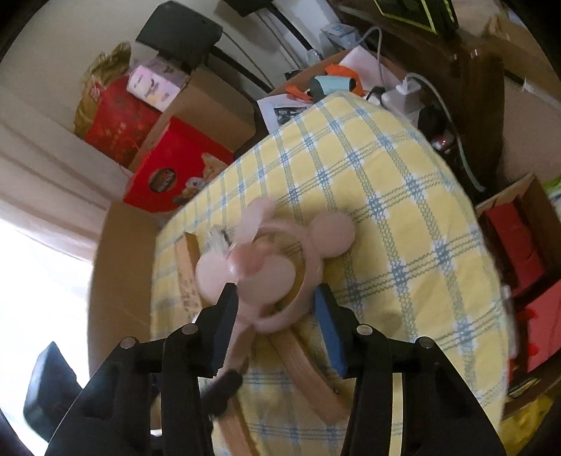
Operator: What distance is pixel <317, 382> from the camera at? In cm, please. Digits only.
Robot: 10.9
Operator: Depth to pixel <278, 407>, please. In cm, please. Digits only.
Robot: 12.0
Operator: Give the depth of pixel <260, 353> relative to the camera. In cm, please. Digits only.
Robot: 14.9
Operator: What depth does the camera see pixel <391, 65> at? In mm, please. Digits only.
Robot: 346
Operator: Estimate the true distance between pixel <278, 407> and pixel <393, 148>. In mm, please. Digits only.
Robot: 211
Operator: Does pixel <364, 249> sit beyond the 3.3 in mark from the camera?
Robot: Yes.
